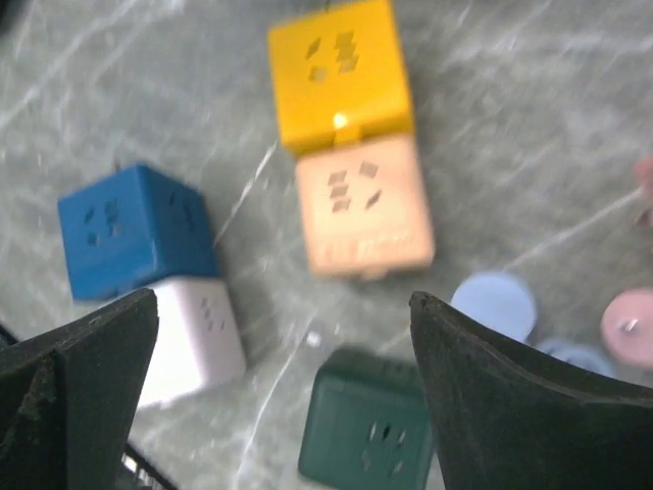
1. In a frame centered on the yellow cube at (340,79) with image x pointing right, is the x coordinate of the blue cube plug negative or positive?
Negative.
2. Which image half, right or left, should the arm drop a lid in so it shares a side with the blue cube plug?
Left.
